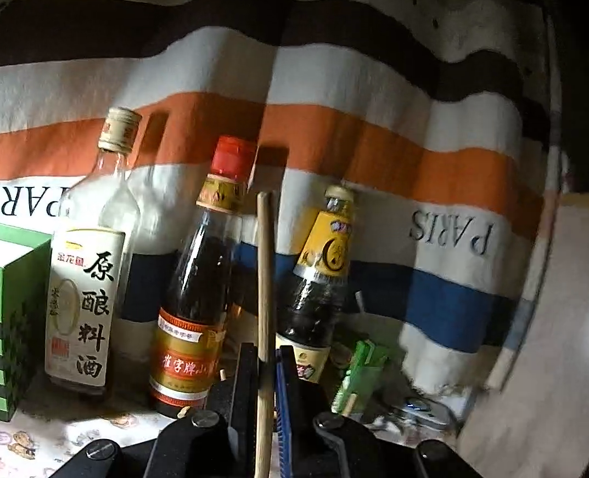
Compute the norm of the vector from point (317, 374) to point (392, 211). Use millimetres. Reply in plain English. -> The vector from point (317, 374) to point (392, 211) has a length of 190 millimetres.
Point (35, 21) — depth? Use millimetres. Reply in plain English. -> From the viewpoint of this photo, point (35, 21) is 173 millimetres away.
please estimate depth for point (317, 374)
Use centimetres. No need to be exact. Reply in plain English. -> Measured from the camera, point (317, 374) is 30 centimetres away.
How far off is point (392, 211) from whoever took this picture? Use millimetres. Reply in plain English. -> The distance from the camera to point (392, 211) is 363 millimetres.
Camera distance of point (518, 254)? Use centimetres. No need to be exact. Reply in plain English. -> The distance from the camera to point (518, 254) is 35 centimetres.
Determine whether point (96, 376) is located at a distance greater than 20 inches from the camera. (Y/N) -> N
